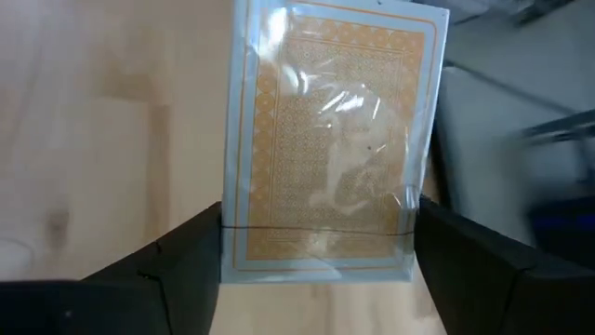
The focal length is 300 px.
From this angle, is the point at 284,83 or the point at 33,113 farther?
the point at 33,113

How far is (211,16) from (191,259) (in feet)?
0.589

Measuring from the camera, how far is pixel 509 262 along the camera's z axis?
2.46 inches

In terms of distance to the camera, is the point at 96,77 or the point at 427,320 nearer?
the point at 96,77

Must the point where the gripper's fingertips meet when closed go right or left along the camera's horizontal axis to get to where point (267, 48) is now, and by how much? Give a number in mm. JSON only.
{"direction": "left", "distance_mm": 19}

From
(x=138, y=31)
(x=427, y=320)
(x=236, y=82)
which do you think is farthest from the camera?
(x=427, y=320)

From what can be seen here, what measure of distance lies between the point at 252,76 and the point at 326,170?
0.040 m

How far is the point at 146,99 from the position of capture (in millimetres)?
170

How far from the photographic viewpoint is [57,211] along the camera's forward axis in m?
0.140

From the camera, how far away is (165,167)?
6.60 inches

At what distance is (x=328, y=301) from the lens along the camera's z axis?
201 millimetres

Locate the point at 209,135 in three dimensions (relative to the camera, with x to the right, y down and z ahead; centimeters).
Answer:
(-5.2, -1.8, 18.4)

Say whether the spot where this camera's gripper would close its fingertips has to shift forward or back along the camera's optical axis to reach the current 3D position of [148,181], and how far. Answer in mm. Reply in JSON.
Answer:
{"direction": "forward", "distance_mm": 53}

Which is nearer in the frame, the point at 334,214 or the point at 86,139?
the point at 334,214

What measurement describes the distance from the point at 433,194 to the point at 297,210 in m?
0.213

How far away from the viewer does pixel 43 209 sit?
5.41 inches

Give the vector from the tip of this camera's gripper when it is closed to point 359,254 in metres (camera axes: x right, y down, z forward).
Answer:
(0.013, 0.014, 0.002)

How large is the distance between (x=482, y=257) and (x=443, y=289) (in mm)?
21

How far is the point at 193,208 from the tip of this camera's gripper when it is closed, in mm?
92

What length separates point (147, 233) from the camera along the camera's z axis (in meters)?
0.156

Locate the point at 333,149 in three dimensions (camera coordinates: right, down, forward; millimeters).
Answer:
(13, -6, 104)

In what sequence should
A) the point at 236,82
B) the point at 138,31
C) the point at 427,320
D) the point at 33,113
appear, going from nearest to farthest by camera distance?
the point at 236,82 < the point at 33,113 < the point at 138,31 < the point at 427,320

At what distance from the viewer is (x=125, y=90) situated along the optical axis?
6.52 inches

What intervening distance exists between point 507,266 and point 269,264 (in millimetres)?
70

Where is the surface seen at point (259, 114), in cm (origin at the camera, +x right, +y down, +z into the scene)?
(-1.2, -1.7, 9.9)

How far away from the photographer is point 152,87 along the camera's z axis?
0.173 metres
